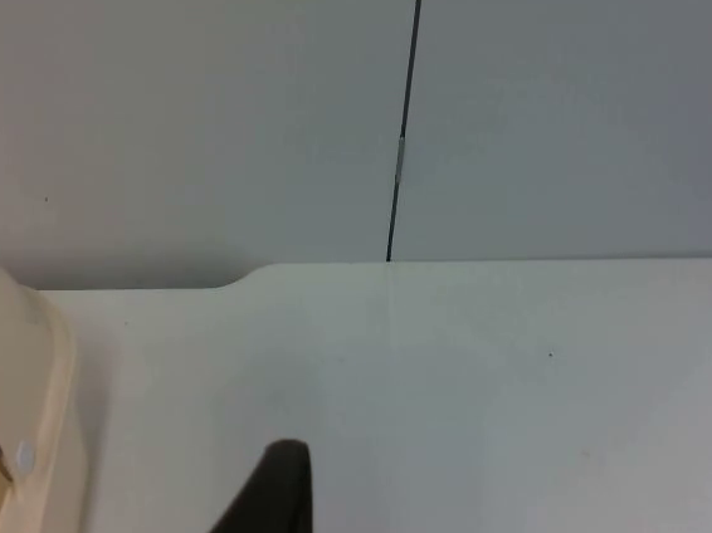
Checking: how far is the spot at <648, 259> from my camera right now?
Approximately 74.5 centimeters.
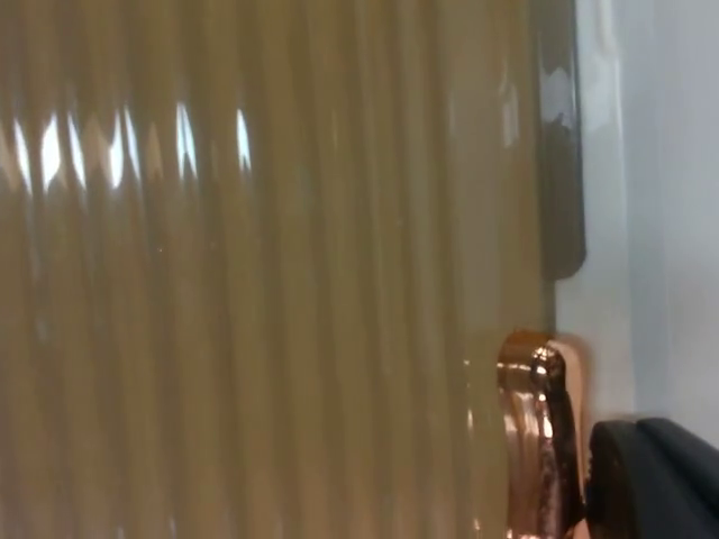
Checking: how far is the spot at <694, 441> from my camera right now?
Approximately 10.7 centimeters.
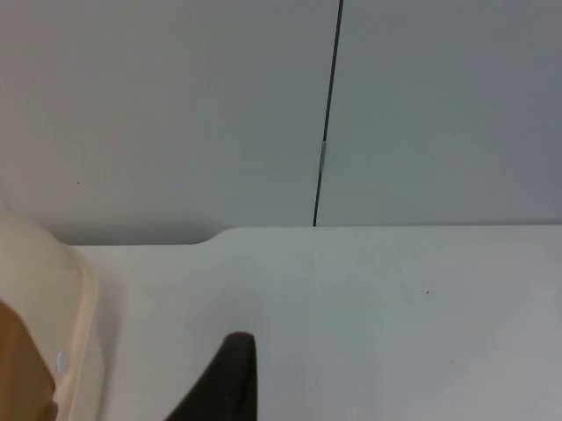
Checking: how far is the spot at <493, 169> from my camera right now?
Approximately 66.9 centimeters.
